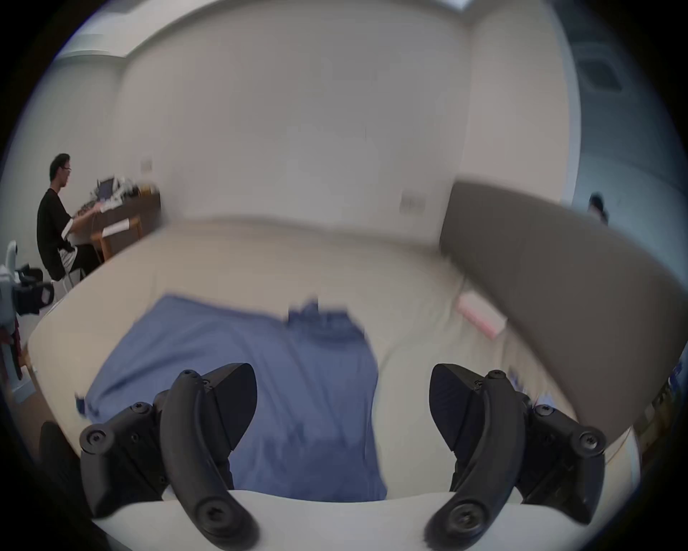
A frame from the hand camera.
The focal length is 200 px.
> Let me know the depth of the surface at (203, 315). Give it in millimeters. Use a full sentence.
The depth of the surface at (203, 315) is 492 mm.
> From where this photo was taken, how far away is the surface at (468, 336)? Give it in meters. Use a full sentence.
The camera is separated from the surface at (468, 336) by 0.558 m.
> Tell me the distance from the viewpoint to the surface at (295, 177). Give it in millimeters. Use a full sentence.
The distance between the lens and the surface at (295, 177) is 1180 mm.
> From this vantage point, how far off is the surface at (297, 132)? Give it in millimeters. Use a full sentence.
Relative to the camera, the surface at (297, 132) sits at a depth of 1034 mm.
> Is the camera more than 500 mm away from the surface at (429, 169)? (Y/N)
Y
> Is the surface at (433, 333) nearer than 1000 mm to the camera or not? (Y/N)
Y
